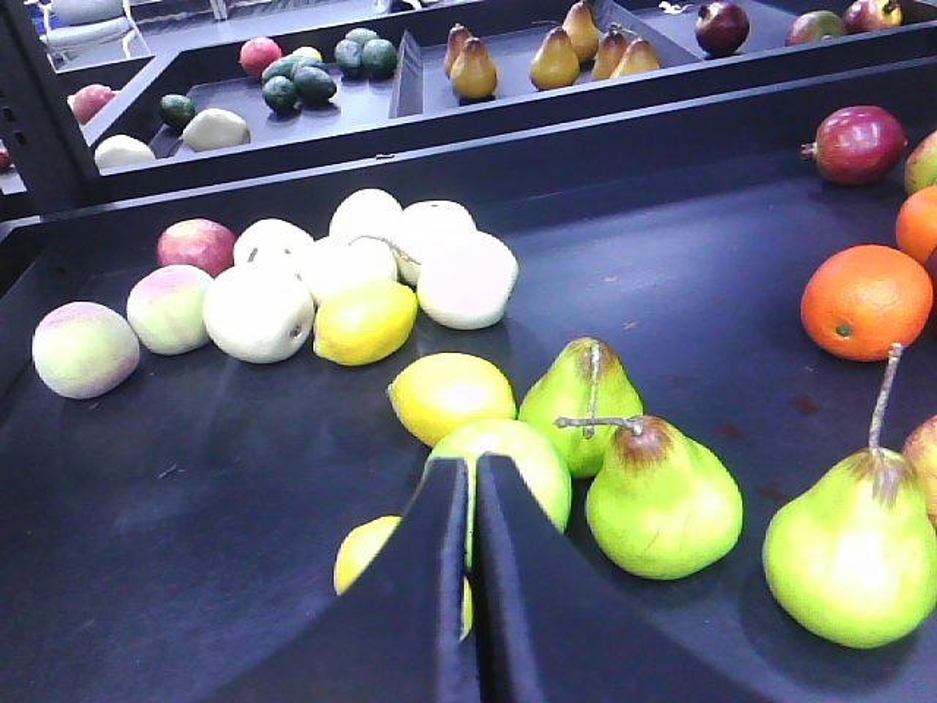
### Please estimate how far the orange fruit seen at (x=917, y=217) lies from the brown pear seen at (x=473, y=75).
73.2 centimeters

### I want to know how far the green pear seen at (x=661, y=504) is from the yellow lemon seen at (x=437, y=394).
16.2 centimeters

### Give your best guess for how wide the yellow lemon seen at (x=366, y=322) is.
7.9 centimeters

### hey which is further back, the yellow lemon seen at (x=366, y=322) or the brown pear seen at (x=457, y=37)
the brown pear

